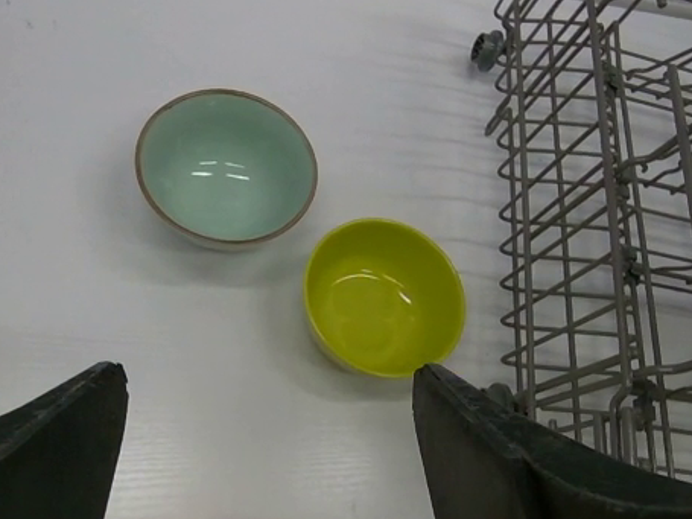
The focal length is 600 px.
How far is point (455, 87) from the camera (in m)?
0.542
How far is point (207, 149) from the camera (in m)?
0.425
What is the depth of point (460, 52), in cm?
55.9
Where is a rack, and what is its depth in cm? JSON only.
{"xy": [647, 401], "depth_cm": 43.3}
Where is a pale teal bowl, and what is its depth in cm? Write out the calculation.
Pixel: (224, 162)
Edges: (164, 106), (287, 229)
Size in the image = sqrt((287 - 164)^2 + (229 - 106)^2) = 174 px
Actual size: about 11.6 cm
Depth = focal length * actual size / size in the image = 600 * 11.6 / 174 = 40.0 cm
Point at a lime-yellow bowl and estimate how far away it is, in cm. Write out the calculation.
Pixel: (384, 289)
Edges: (304, 297), (464, 297)
Size in the image = 464 - 304 = 160 px
Actual size: about 10.9 cm
Depth = focal length * actual size / size in the image = 600 * 10.9 / 160 = 40.9 cm
